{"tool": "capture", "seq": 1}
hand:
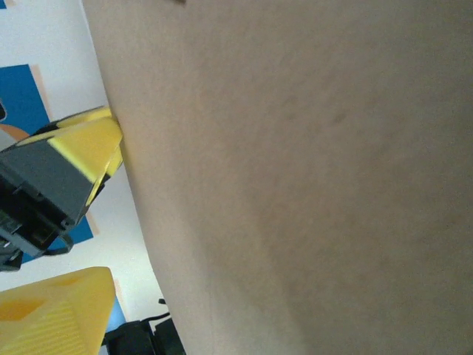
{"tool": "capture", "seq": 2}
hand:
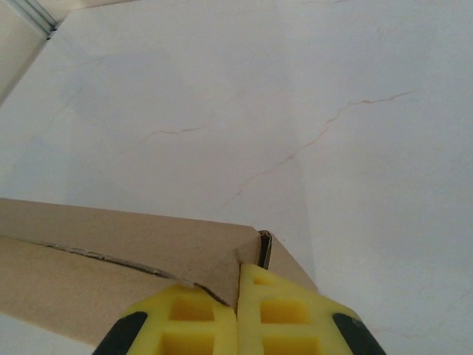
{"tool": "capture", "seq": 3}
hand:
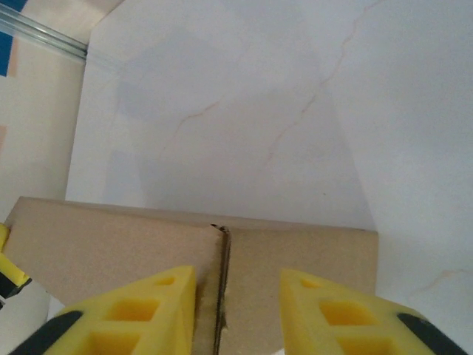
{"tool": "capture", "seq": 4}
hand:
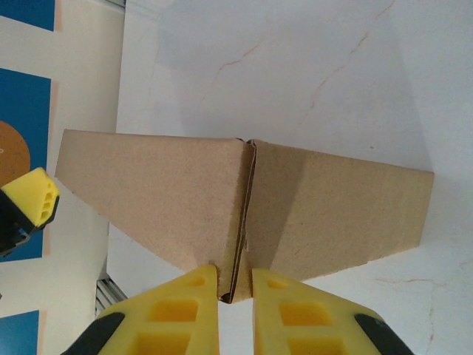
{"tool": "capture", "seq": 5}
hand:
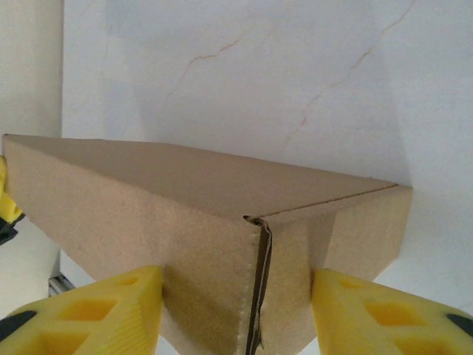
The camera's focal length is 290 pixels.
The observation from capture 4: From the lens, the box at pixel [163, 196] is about 0.120 metres away.
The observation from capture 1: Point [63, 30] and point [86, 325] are 0.745 metres apart.
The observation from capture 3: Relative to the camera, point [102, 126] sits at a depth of 0.565 metres.
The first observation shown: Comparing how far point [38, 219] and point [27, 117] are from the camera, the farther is point [27, 117].
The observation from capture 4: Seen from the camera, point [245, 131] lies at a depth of 0.327 metres.
